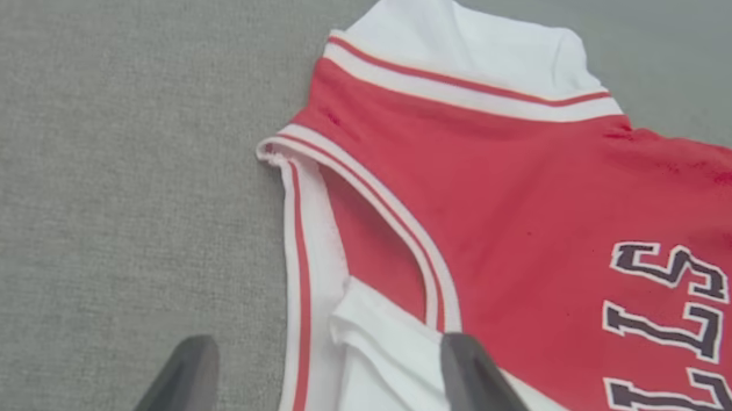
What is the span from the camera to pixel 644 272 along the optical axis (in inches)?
9.57

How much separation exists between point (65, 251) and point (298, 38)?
0.16 m

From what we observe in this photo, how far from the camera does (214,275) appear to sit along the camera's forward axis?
0.618 feet

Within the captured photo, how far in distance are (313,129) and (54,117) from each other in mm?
96

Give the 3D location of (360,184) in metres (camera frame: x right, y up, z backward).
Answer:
(-0.002, 0.008, -0.213)

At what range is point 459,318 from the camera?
20.1cm

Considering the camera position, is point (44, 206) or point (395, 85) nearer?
point (44, 206)

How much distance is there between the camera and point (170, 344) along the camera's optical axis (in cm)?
16.8

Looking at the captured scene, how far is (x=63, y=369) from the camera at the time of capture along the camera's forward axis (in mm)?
154

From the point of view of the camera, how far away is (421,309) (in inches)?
7.76

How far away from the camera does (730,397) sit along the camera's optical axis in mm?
220

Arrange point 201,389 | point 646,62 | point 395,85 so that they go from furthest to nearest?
point 646,62
point 395,85
point 201,389

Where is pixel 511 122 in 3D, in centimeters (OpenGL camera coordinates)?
(6.8, 3.8, -27.8)

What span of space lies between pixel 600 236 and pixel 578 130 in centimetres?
6.5

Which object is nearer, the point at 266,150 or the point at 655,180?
the point at 266,150

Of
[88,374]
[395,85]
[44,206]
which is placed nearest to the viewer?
[88,374]

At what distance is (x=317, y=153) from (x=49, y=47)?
120 millimetres

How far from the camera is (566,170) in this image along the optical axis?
275mm

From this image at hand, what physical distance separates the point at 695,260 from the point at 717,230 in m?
0.03

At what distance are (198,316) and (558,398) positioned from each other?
128 millimetres

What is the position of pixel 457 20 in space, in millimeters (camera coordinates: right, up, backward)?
(50, 100, -335)

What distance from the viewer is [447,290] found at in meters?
0.20

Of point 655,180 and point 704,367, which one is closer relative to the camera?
point 704,367
